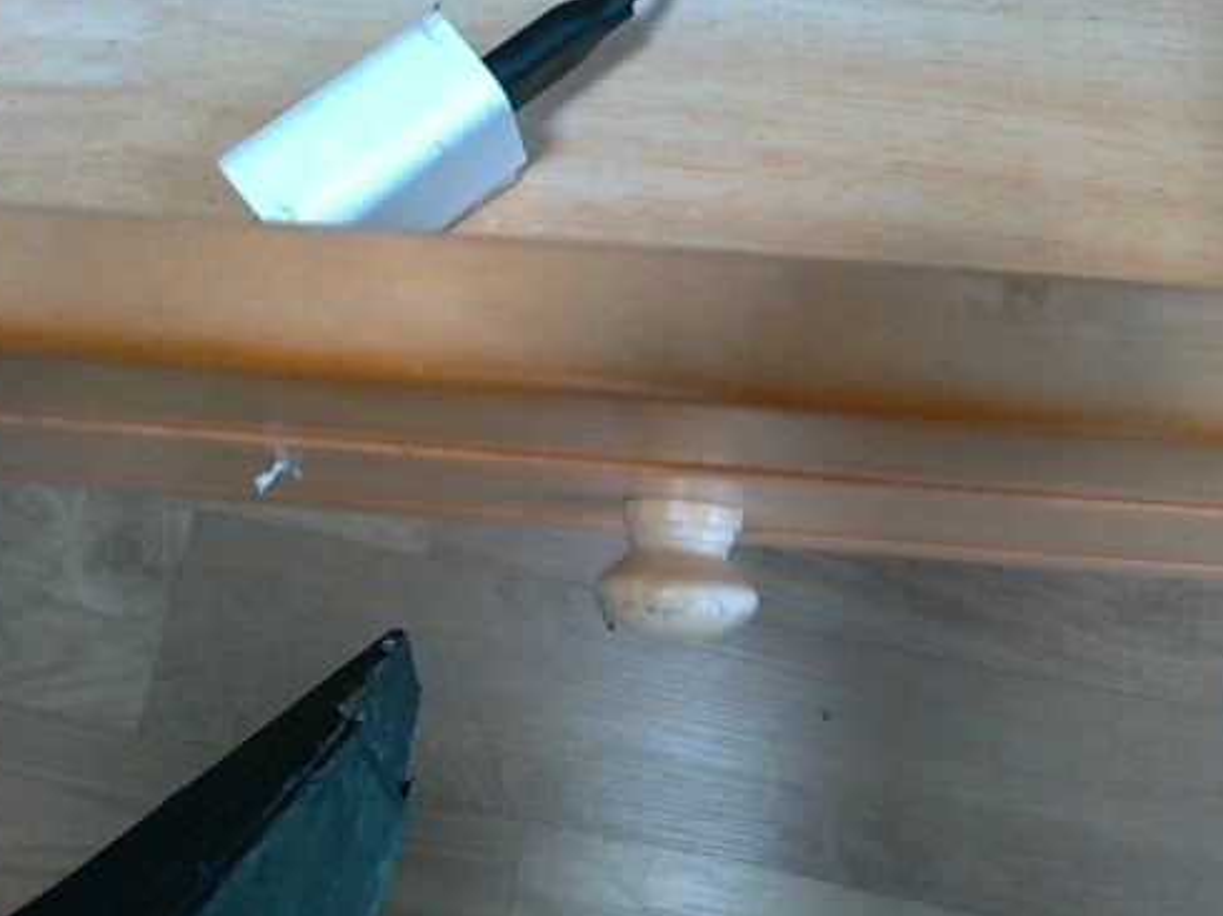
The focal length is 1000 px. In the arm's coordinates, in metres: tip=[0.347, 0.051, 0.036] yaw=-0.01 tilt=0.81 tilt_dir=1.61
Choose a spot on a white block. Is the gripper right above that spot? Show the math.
White block: at (388, 136)
Going straight down, the gripper lands at: (779, 706)
Gap right in the picture ≈ -0.067 m
Gap up in the picture ≈ 0.086 m
Picture right, in the arm's axes = (cos(yaw), sin(yaw)) = (cos(-0.01), sin(-0.01)) = (1.000, -0.010)
Picture up, in the arm's axes = (-sin(yaw), cos(yaw)) = (0.010, 1.000)
Move = gap right × picture right + gap up × picture up = -0.067 × (1.000, -0.010) + 0.086 × (0.010, 1.000) = (-0.066, 0.087) m
Target = tip + move = (0.347, 0.051) + (-0.066, 0.087) = (0.281, 0.138) m
Distance to move = √((-0.066)² + 0.087²) = 0.109 m
Lined up (within 0.02 m)? 0.109 ≥ 0.02, so no
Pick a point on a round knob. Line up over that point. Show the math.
Round knob: at (679, 571)
Going straight down, the gripper lands at: (779, 706)
Gap right in the picture ≈ -0.017 m
Gap up in the picture ≈ 0.014 m
Picture right, in the arm's axes = (cos(yaw), sin(yaw)) = (cos(-0.01), sin(-0.01)) = (1.000, -0.010)
Picture up, in the arm's axes = (-sin(yaw), cos(yaw)) = (0.010, 1.000)
Move = gap right × picture right + gap up × picture up = -0.017 × (1.000, -0.010) + 0.014 × (0.010, 1.000) = (-0.017, 0.014) m
Target = tip + move = (0.347, 0.051) + (-0.017, 0.014) = (0.330, 0.065) m
Distance to move = √((-0.017)² + 0.014²) = 0.022 m
Lined up to begin with (within 0.02 m)? 0.022 ≥ 0.02, so no
